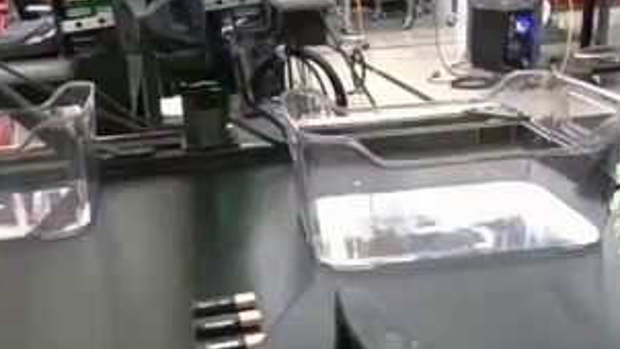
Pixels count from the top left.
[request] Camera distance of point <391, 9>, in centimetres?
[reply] 526.8 centimetres
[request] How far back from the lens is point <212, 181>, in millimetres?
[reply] 711 millimetres
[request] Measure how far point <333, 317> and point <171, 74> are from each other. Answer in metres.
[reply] 0.680 metres
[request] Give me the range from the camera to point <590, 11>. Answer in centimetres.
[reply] 499.9 centimetres
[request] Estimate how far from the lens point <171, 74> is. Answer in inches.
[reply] 29.2 inches
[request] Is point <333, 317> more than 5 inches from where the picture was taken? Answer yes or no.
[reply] no
